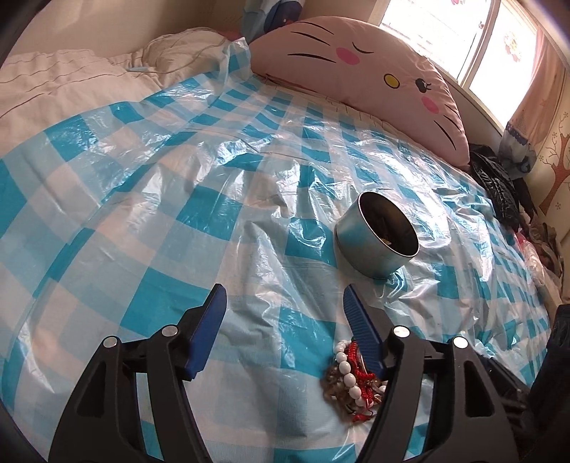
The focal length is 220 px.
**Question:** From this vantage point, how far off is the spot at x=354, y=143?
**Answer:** approx. 53.6 centimetres

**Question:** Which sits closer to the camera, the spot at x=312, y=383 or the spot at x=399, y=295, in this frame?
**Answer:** the spot at x=312, y=383

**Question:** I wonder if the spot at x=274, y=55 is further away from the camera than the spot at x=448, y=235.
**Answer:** yes

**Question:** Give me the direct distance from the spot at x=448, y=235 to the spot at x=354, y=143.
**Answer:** approx. 34.6 centimetres

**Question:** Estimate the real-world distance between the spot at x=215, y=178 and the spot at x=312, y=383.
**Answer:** approx. 22.7 centimetres

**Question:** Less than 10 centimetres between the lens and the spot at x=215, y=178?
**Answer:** no

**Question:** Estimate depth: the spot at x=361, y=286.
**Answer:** approx. 21.7 centimetres

